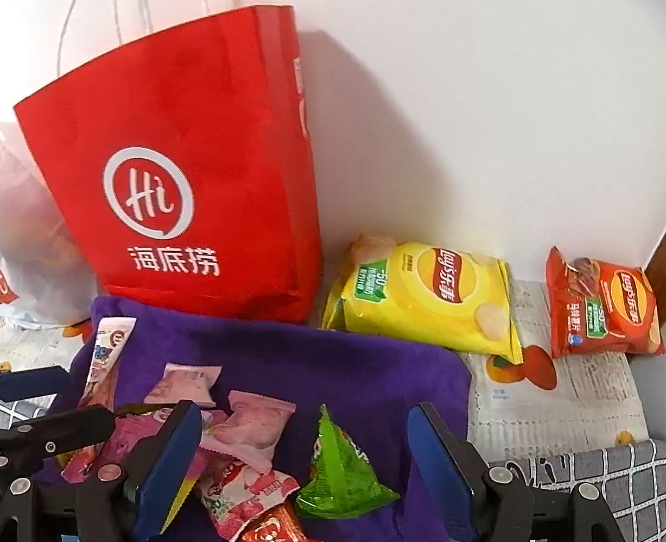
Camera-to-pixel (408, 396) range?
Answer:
24.1 cm.
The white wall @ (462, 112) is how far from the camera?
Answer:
25.7 cm.
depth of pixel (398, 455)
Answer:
21.1 cm.
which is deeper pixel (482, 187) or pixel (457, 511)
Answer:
Pixel (482, 187).
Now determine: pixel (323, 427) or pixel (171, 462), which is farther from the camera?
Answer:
Pixel (323, 427).
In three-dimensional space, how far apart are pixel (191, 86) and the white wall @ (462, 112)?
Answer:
21.7 cm.
